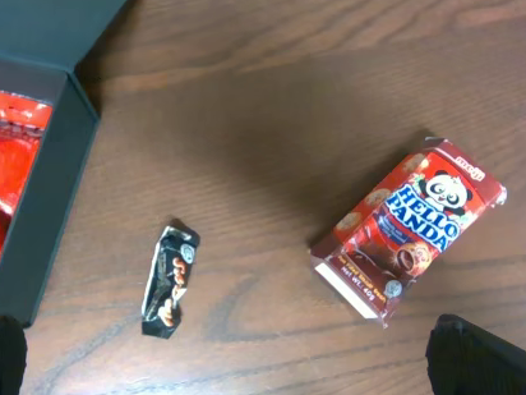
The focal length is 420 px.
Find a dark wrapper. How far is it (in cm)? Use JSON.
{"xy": [175, 248], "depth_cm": 31.8}
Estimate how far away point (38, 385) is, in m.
0.310
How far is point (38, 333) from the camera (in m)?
0.319
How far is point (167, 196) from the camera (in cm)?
34.8
